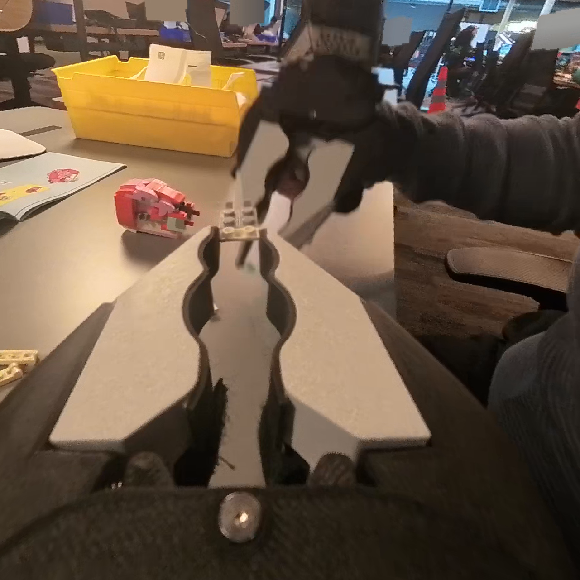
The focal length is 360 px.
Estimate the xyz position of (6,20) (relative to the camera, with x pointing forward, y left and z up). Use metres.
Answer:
(0.424, 0.385, 0.365)

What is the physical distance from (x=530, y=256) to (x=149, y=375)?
611 mm

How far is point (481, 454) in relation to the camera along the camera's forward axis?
6.8cm

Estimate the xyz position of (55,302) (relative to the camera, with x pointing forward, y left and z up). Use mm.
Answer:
(236, 166, -8)

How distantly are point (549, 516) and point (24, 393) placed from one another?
91mm

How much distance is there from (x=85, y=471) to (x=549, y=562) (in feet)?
0.223

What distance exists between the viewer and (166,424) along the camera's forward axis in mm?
66

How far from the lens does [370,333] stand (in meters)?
0.090

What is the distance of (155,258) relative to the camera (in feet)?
0.986

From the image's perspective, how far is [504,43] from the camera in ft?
16.929

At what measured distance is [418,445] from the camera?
6.9 centimetres

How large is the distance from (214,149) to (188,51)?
183 millimetres

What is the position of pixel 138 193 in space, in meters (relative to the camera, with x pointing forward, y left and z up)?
(0.299, 0.135, 0.086)

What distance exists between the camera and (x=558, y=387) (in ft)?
0.856

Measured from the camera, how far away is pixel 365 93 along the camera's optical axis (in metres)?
0.243

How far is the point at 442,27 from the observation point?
6.187 feet
